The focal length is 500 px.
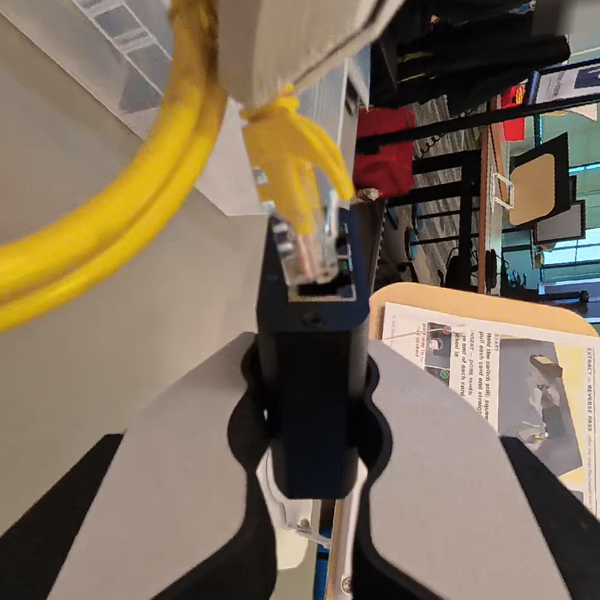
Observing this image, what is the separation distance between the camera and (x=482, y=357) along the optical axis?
43.9 cm

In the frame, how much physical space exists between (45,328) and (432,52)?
1.409 m

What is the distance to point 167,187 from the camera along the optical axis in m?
0.080

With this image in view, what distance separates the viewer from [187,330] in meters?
0.410

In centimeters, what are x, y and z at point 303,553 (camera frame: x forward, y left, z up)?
(54.2, -0.3, -30.6)

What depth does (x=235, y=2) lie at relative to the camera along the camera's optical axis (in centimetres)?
7.4

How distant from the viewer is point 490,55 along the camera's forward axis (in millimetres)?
1414

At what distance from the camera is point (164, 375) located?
380mm

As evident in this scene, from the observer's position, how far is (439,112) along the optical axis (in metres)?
4.523

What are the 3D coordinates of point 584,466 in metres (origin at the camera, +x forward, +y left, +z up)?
(0.405, -0.249, -0.150)

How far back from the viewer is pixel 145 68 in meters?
0.317

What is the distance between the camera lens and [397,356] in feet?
0.377

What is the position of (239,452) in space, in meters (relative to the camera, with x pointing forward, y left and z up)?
(0.090, 0.011, -0.030)
